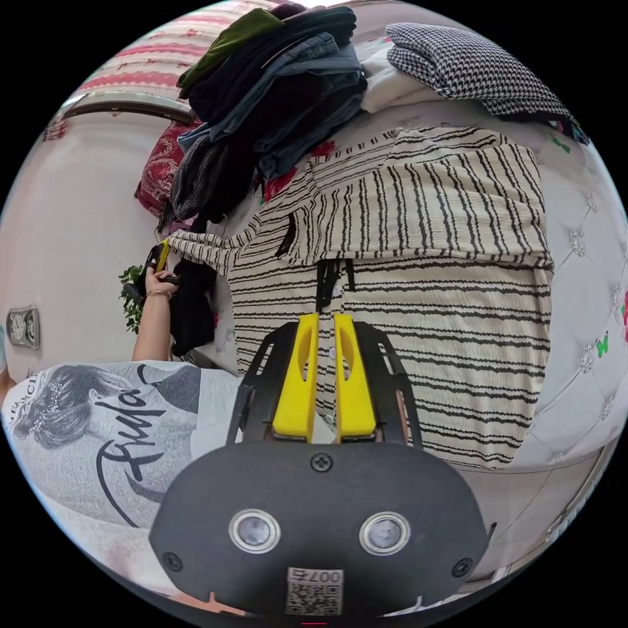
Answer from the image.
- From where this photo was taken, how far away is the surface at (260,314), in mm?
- 388 millimeters
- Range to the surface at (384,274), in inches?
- 8.5 inches
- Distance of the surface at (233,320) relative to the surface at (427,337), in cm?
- 46.8 centimeters
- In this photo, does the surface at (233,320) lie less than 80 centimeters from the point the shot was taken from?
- yes
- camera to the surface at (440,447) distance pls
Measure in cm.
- 15.4 centimeters
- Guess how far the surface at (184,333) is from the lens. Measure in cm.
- 55.9 centimeters
